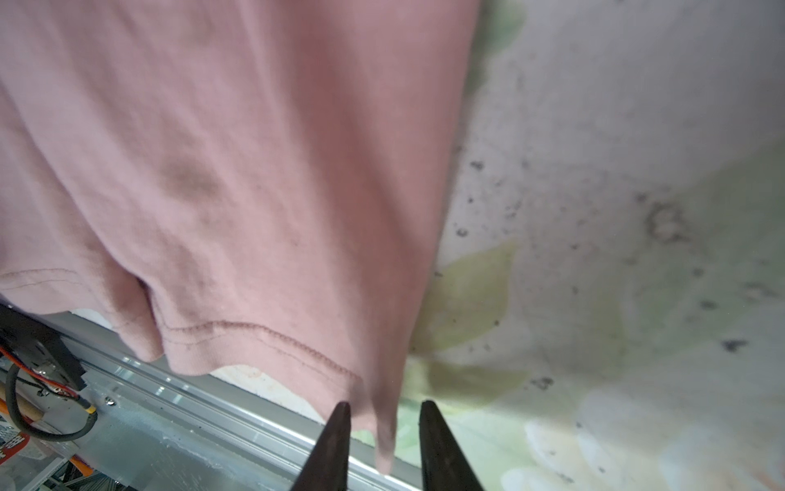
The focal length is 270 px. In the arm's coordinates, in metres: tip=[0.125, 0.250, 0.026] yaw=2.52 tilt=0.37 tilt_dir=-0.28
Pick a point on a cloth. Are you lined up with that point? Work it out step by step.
Cloth: at (225, 142)
Going straight down, the gripper lands at: (385, 407)
Gap right in the picture ≈ -0.042 m
Gap up in the picture ≈ 0.079 m
Picture right, in the arm's axes = (cos(yaw), sin(yaw)) = (cos(2.52), sin(2.52)) = (-0.813, 0.582)
Picture up, in the arm's axes = (-sin(yaw), cos(yaw)) = (-0.582, -0.813)
Move = gap right × picture right + gap up × picture up = -0.042 × (-0.813, 0.582) + 0.079 × (-0.582, -0.813) = (-0.012, -0.089) m
Goal = tip + move = (0.125, 0.250) + (-0.012, -0.089) = (0.113, 0.161) m
Length of the move = √((-0.012)² + (-0.089)²) = 0.090 m
Lined up (within 0.02 m)? 0.090 ≥ 0.02, so no
